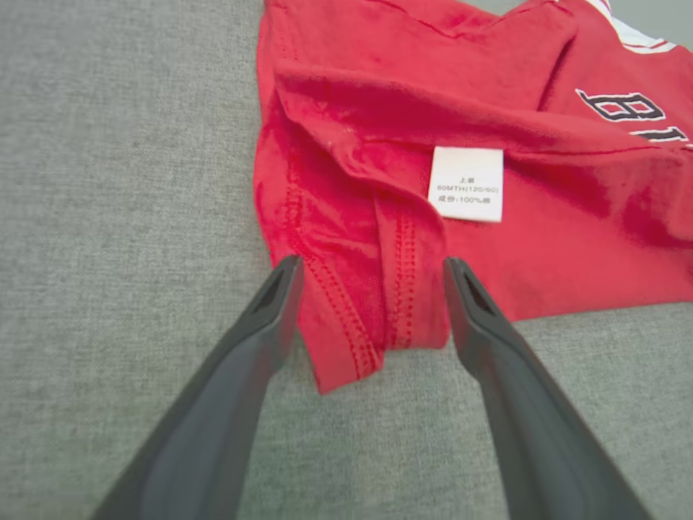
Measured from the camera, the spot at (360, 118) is 133 mm away.
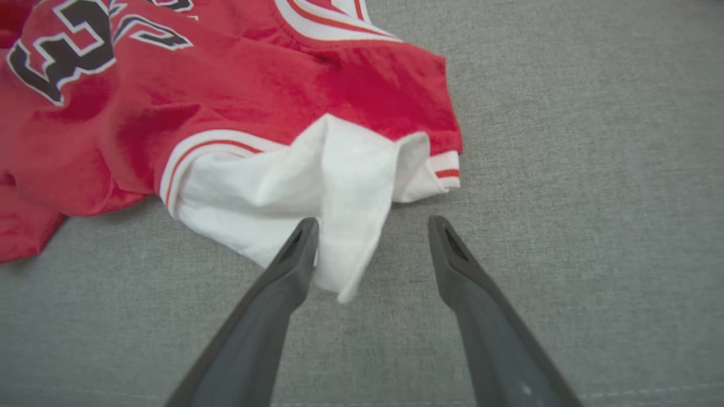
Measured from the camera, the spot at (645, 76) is 140 mm away.
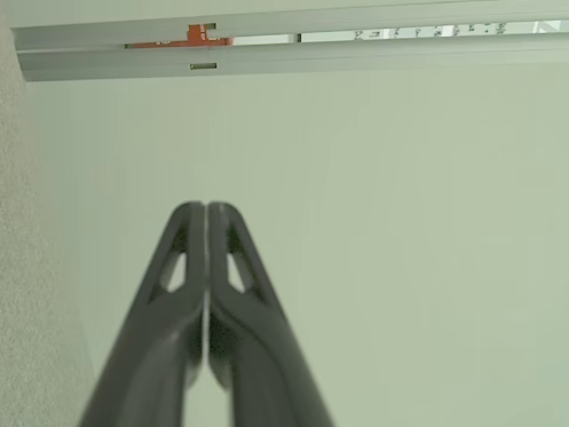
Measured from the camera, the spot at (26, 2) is 648 mm away.
